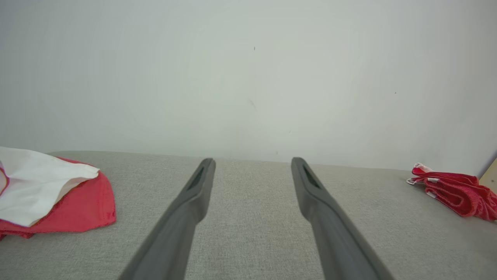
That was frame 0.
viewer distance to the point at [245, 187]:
32 cm
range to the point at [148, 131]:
60 cm
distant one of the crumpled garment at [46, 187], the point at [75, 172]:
the point at [75, 172]
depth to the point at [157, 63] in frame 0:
53 cm
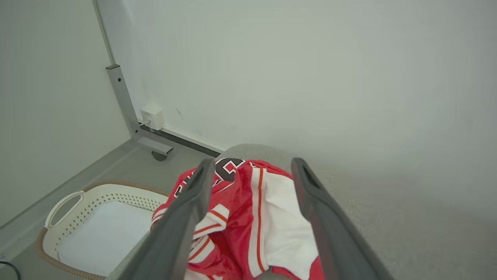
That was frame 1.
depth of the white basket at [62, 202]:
46 cm
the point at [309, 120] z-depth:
57 cm
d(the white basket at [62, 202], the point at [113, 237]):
15 cm
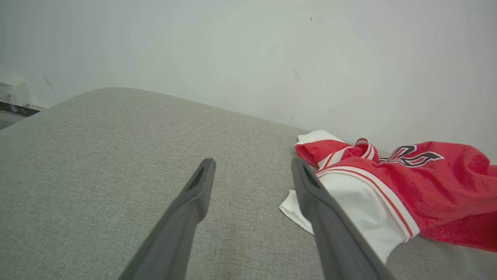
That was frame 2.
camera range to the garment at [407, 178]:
20 cm
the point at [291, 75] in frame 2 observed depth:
63 cm
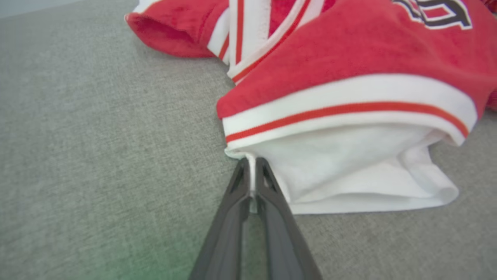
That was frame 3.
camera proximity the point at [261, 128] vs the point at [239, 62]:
the point at [261, 128]
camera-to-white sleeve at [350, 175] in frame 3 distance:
8 cm
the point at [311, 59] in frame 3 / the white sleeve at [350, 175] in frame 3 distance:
5 cm
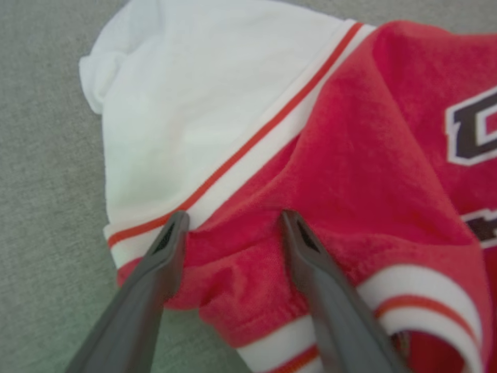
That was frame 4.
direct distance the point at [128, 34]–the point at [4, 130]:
7 cm
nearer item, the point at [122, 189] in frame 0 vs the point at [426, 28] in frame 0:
the point at [122, 189] in frame 0
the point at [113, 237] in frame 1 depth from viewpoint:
50 cm
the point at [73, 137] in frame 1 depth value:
59 cm
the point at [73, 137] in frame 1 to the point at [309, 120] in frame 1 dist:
74 cm
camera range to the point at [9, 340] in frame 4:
7 cm
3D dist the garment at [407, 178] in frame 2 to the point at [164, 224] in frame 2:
24 cm
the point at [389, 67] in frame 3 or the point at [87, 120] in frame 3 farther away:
the point at [87, 120] in frame 3
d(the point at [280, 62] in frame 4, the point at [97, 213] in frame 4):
11 cm
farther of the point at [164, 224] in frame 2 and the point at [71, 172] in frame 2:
the point at [71, 172] in frame 2
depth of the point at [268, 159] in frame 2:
28 cm
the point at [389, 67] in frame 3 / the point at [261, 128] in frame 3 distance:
5 cm
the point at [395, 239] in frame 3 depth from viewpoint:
8 cm
